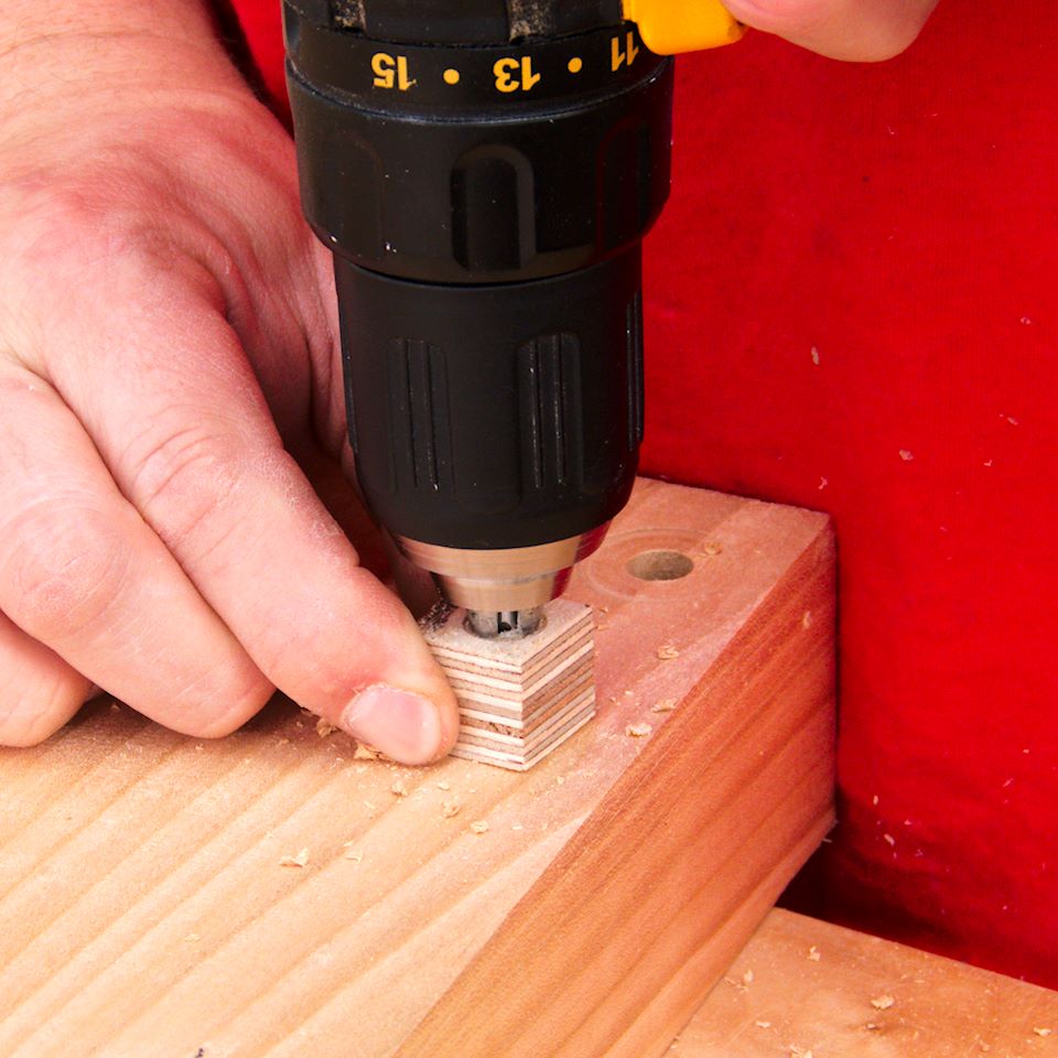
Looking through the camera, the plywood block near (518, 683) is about 36 centimeters away.
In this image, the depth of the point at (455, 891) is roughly 34 centimeters.
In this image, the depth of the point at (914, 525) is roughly 41 centimeters.
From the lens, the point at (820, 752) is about 43 centimeters away.
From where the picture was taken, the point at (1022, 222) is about 38 centimeters away.
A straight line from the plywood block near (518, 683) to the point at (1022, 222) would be 10 centimeters long.
